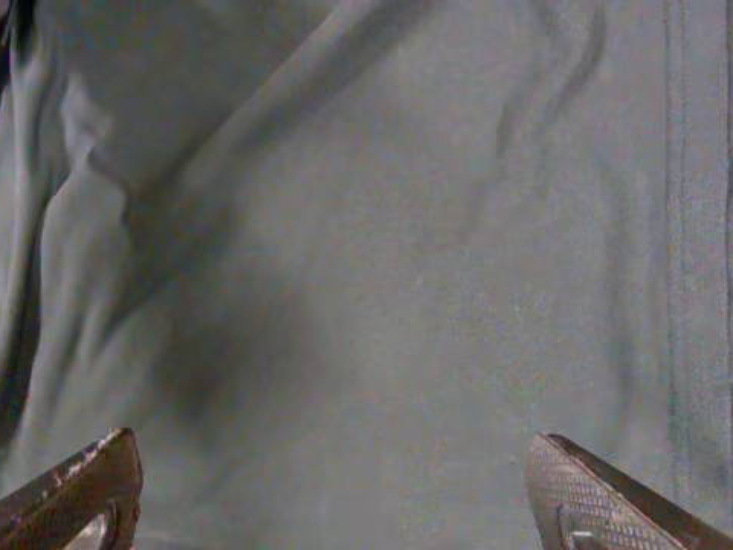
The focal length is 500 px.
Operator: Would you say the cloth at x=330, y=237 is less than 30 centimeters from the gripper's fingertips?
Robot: Yes
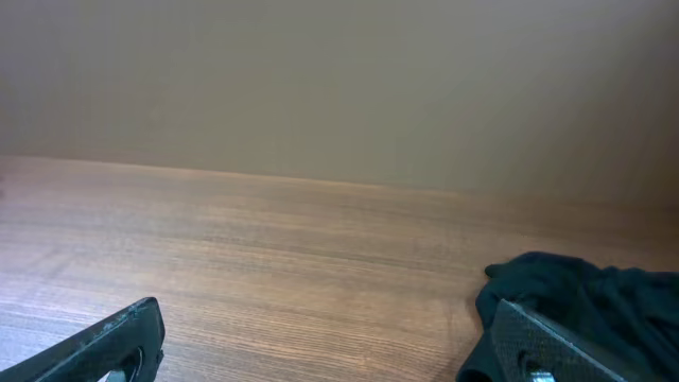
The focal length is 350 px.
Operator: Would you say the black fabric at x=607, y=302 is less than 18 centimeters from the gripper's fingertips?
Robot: No
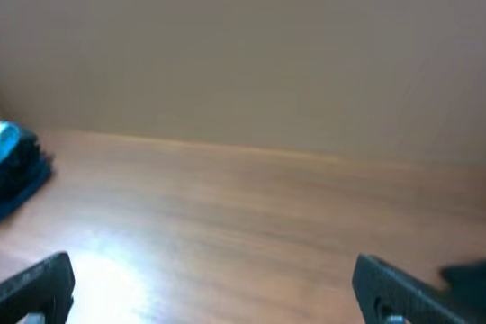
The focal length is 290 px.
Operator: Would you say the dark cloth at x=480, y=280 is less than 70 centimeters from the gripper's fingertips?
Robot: Yes
